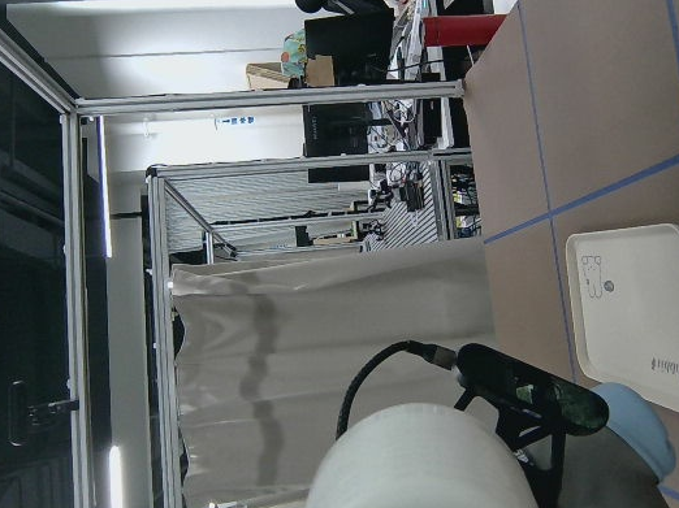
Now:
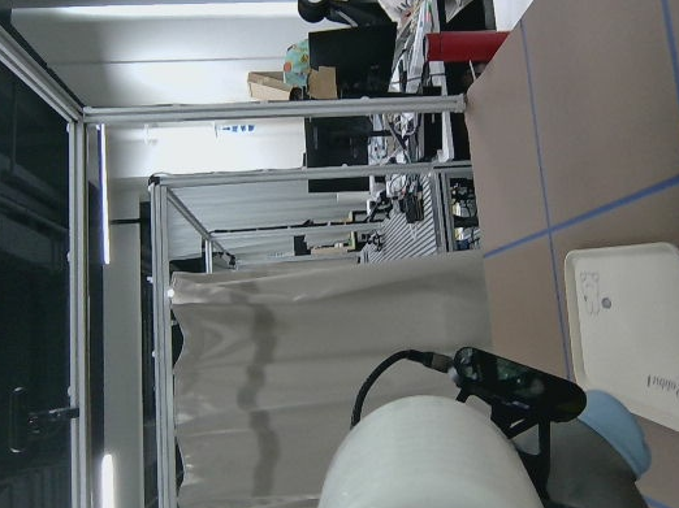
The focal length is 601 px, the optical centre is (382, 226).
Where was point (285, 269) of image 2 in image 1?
[286, 259]
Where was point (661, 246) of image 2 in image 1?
[664, 226]
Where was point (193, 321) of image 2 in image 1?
[193, 312]
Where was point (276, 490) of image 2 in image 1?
[280, 479]
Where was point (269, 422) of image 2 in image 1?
[273, 412]
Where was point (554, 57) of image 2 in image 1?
[553, 38]
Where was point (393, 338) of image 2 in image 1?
[394, 327]
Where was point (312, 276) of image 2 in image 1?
[313, 265]
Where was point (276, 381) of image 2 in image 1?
[278, 371]
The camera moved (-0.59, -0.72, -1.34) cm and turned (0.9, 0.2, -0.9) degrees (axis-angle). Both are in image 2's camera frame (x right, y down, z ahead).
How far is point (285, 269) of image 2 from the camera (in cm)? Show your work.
In image 1: (286, 259)
Lens distortion: small
Corrected for the turn = (286, 259) rotated by (-0.9, -0.2, 0.9) degrees = (283, 267)
Shift in x = 283 - 285 = -2 px, too small to triangulate
Depth by eye ~ 206.5 cm
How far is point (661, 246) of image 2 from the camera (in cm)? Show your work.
In image 1: (664, 226)
Lens distortion: small
Corrected for the turn = (664, 226) rotated by (-0.9, -0.2, 0.9) degrees = (661, 240)
Shift in y = 240 - 246 = -6 px, too small to triangulate
Depth by eye ~ 72.5 cm
